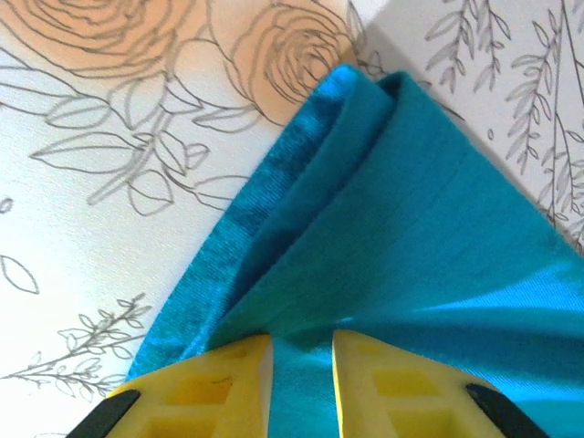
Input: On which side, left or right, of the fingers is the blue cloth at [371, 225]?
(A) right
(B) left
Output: (A) right
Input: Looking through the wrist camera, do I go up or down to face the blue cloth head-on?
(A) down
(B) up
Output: (B) up
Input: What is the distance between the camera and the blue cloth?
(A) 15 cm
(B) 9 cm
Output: (B) 9 cm
